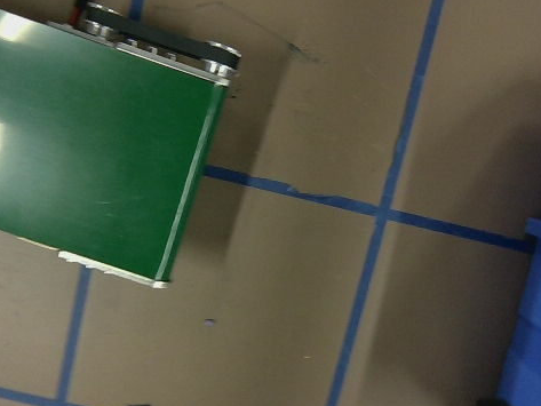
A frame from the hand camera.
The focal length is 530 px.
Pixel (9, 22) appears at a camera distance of 37 centimetres.
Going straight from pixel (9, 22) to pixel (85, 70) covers 6 centimetres.
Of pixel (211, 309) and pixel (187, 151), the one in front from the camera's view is pixel (187, 151).
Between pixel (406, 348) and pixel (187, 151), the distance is 27 centimetres.
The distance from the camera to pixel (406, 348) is 48 centimetres.
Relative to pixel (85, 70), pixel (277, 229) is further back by 9 centimetres.
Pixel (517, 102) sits 45 centimetres from the camera.
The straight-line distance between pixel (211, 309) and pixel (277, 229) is 9 centimetres.
